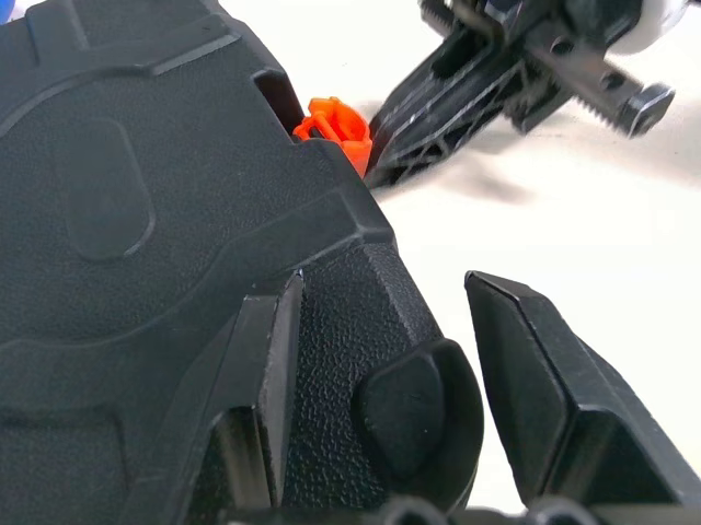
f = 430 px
depth from camera for pixel (428,491)
Report lengths in metres. -> 0.090 meters
Estimate how far from the lens pixel (388,457) is. Report lengths in metres. -> 0.093 meters
I want the one farther from the camera, pixel (220,277) or pixel (126,46). -> pixel (126,46)
